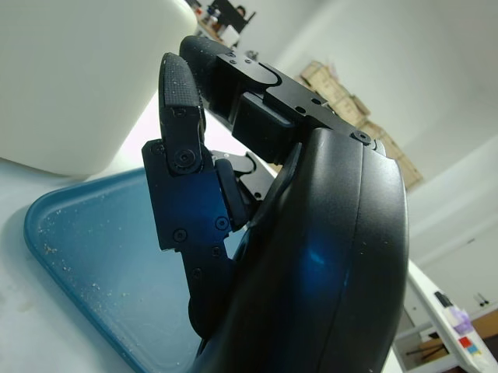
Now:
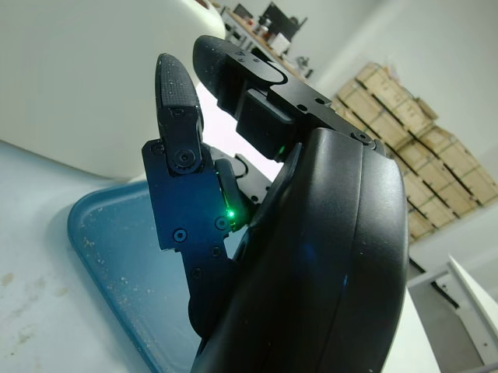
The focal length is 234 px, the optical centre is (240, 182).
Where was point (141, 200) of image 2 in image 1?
[103, 199]
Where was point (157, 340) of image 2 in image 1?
[139, 343]
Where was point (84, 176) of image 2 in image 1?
[34, 175]
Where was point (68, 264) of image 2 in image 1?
[30, 275]
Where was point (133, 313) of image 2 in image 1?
[110, 319]
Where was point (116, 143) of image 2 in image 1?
[73, 137]
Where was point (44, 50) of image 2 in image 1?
out of view
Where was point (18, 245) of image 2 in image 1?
out of view
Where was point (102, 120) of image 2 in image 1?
[57, 111]
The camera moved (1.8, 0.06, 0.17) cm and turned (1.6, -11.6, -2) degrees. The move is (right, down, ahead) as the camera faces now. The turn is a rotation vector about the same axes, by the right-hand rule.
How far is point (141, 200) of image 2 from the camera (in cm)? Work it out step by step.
In image 1: (103, 199)
Lens distortion: small
Without the rotation = (103, 199) rotated by (-1.6, 11.6, 2) degrees = (160, 200)
Shift in x = 160 - 141 = 19 px
Pixels from centre = 160 - 240 = -80 px
Depth = (focal length * move right - pixels from centre * move ahead) / shift = (234 * 1.8 - (-80) * 0.17) / 19 = (421.2 - (-13.6)) / 19 = 434.8 / 19 = 22.9 cm
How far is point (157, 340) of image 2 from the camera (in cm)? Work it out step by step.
In image 1: (139, 343)
Lens distortion: small
Without the rotation = (139, 343) rotated by (-1.6, 11.6, 2) degrees = (185, 339)
Shift in x = 185 - 157 = 28 px
Pixels from centre = 185 - 240 = -55 px
Depth = (focal length * move right - pixels from centre * move ahead) / shift = (234 * 1.8 - (-55) * 0.17) / 28 = (421.2 - (-9.35)) / 28 = 430.55 / 28 = 15.4 cm
